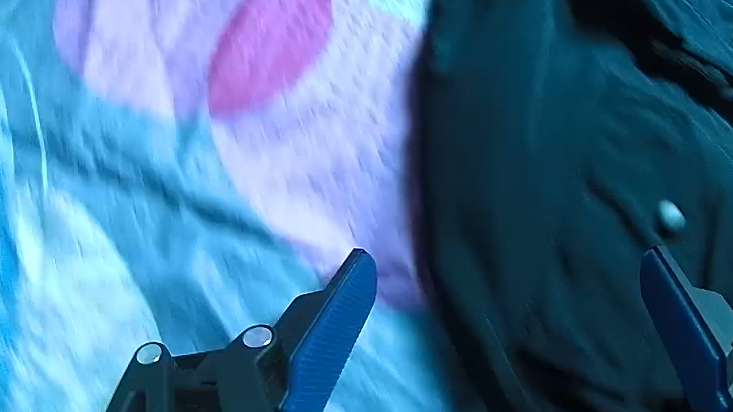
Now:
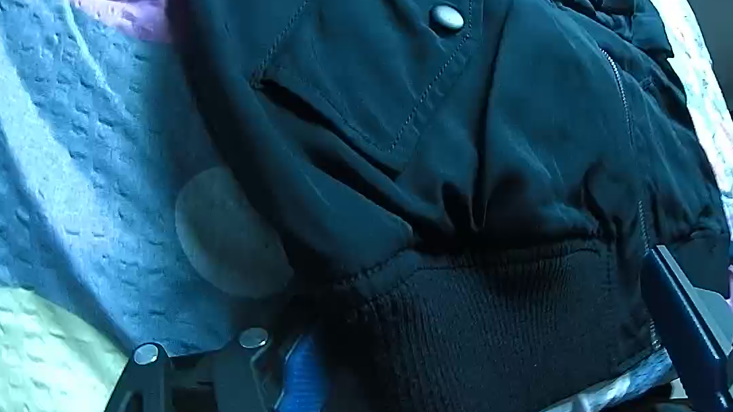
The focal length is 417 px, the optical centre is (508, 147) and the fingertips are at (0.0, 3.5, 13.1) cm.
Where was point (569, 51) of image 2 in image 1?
out of view
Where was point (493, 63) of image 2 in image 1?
[708, 257]
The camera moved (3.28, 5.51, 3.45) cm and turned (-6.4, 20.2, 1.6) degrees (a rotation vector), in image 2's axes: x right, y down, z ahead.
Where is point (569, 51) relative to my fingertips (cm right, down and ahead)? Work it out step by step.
Match in image 1: out of view, so can't triangulate
Depth by eye ≈ 17.0 cm
Right of the camera = (x - centre x) × depth / focal length = (569 - 508) × 17.0 / 417 = 2.5 cm
Down from the camera = (y - centre y) × depth / focal length = (51 - 147) × 17.0 / 417 = -3.9 cm
Offset = (right, down, depth) - fingertips = (2.5, -3.9, 17.0) - (0.0, 3.5, 13.1) = (2.5, -7.4, 3.9) cm
Between the fingers? no
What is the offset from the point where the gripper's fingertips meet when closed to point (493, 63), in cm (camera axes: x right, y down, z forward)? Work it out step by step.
Match in image 1: (708, 257)
Lens distortion: too large to triangulate
Depth by eye ≈ 13.8 cm
Right of the camera = (x - centre x) × depth / focal length = (493 - 508) × 13.8 / 417 = -0.5 cm
Down from the camera = (y - centre y) × depth / focal length = (63 - 147) × 13.8 / 417 = -2.8 cm
Offset = (right, down, depth) - fingertips = (-0.5, -2.8, 13.8) - (0.0, 3.5, 13.1) = (-0.5, -6.3, 0.7) cm
Between the fingers? no
